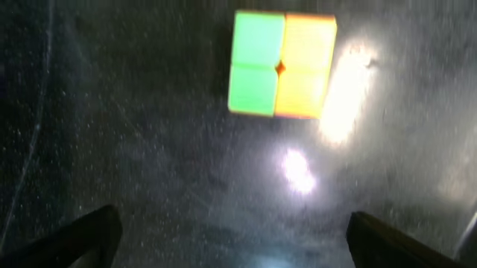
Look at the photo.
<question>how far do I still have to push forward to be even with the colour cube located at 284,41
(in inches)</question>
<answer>2.5 in</answer>
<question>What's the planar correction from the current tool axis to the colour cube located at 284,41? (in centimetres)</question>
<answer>right 2.3 cm, then up 5.7 cm</answer>
